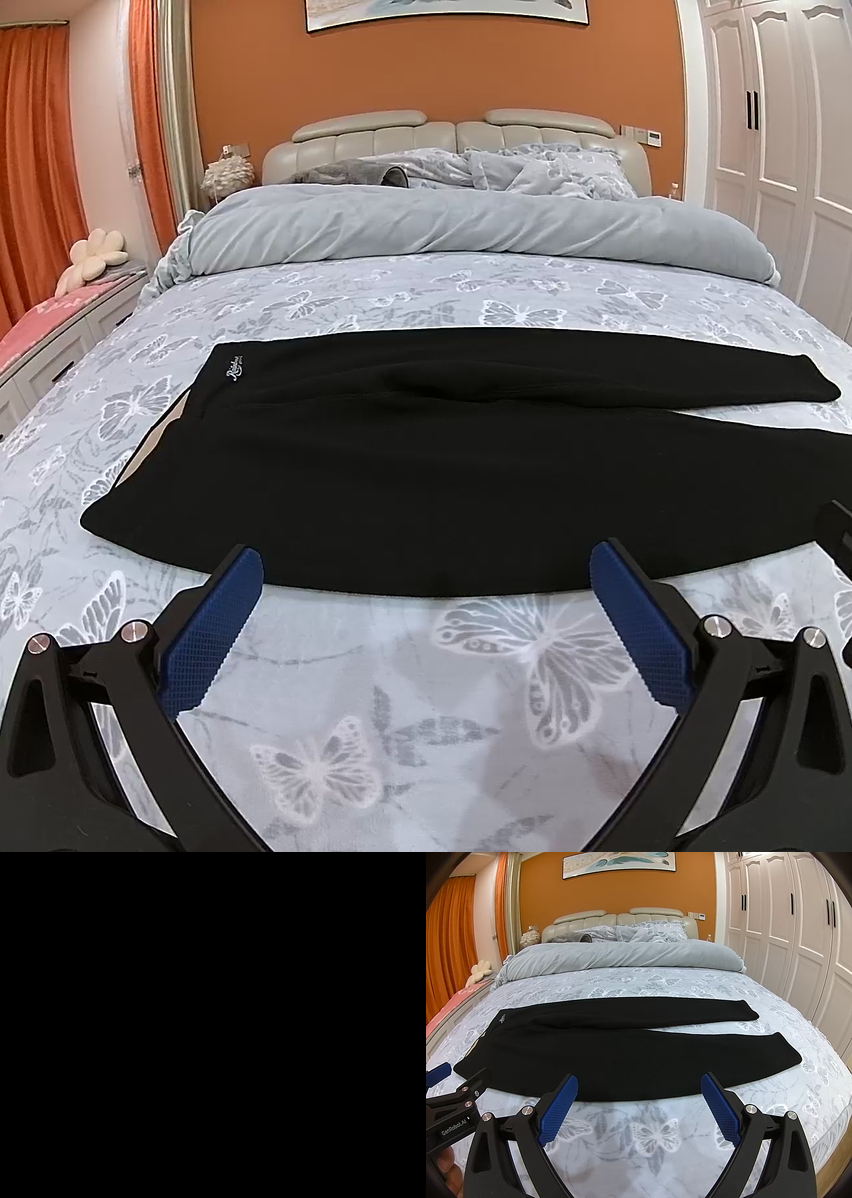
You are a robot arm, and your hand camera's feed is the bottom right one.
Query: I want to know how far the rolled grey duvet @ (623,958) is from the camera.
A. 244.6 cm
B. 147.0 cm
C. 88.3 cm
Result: C. 88.3 cm
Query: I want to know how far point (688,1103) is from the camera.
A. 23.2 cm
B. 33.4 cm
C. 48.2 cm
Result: A. 23.2 cm
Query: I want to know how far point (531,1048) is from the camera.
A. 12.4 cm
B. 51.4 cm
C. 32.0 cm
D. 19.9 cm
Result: C. 32.0 cm
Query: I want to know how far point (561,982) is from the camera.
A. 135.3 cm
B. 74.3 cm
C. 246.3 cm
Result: B. 74.3 cm
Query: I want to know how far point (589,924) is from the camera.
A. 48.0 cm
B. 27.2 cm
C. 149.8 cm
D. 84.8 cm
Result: C. 149.8 cm
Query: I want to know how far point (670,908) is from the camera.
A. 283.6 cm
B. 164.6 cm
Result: B. 164.6 cm
